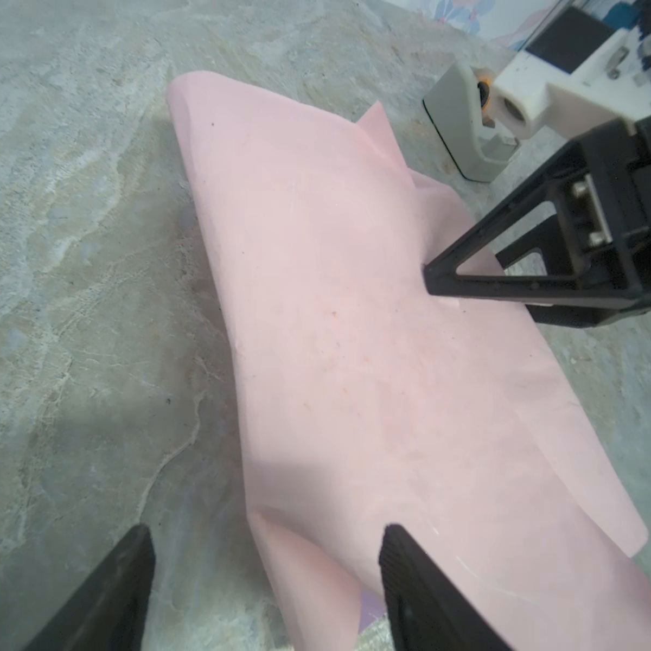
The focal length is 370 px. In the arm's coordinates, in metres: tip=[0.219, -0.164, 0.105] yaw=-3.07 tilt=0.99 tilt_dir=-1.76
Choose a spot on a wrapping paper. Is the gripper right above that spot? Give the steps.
Wrapping paper: pixel (415, 419)
Going straight down, the gripper lands at: (201, 535)
Error right in the picture ≈ 0.073 m
Error up in the picture ≈ 0.040 m
Picture right, in the arm's axes = (cos(yaw), sin(yaw)) = (cos(-3.07), sin(-3.07)) = (-0.997, -0.072)
Picture up, in the arm's axes = (-sin(yaw), cos(yaw)) = (0.072, -0.997)
Move = error right × picture right + error up × picture up = 0.073 × (-0.997, -0.072) + 0.040 × (0.072, -0.997) = (-0.070, -0.045) m
Goal = tip + move = (0.219, -0.164) + (-0.070, -0.045) = (0.149, -0.209) m
Distance to move = √((-0.070)² + (-0.045)²) = 0.083 m
Lined up (within 0.02 m)? 0.083 ≥ 0.02, so no
